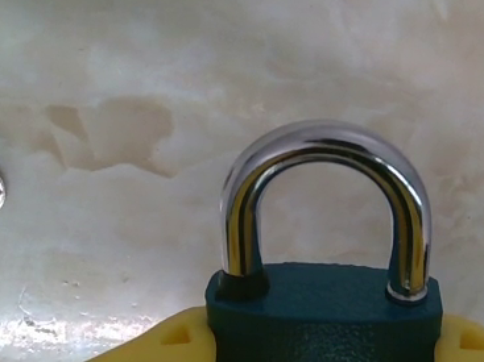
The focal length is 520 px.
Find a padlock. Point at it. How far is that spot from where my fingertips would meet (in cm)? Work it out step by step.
Where the fingertips would meet: pixel (325, 347), depth ≈ 9.4 cm
Padlock: pixel (325, 345), depth ≈ 7.4 cm
Forward = object depth - fingertip depth = 7.4 - 9.4 = -2.0 cm
Right of the fingertips ≈ 0.0 cm
Down from the fingertips ≈ -0.8 cm
Straight-line distance = sqrt(forward^2 + right^2 + down^2) = sqrt((-2.0)^2 + 0.0^2 + (-0.8)^2) = 2.2 cm
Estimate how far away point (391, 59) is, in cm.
22.1
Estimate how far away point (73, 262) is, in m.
0.177
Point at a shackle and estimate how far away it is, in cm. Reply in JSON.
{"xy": [305, 141], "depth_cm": 7.3}
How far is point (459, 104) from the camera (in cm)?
24.6
